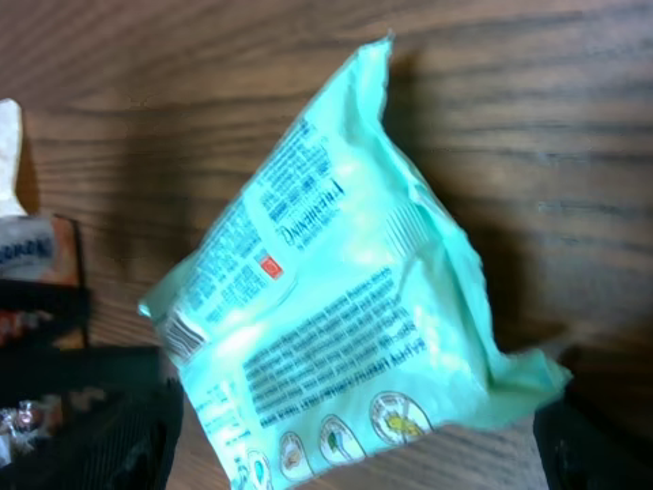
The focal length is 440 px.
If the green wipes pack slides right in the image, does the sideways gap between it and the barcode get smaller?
no
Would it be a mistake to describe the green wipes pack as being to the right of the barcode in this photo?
no
